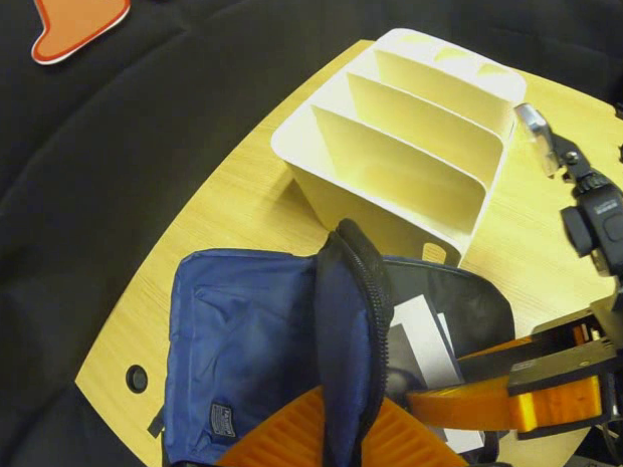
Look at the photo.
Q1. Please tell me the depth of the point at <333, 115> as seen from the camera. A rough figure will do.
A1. Roughly 36 cm from the viewpoint.

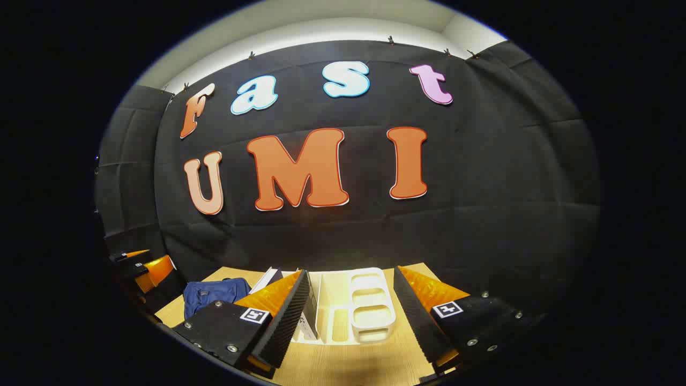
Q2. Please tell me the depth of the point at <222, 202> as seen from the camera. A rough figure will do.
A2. Roughly 60 cm from the viewpoint.

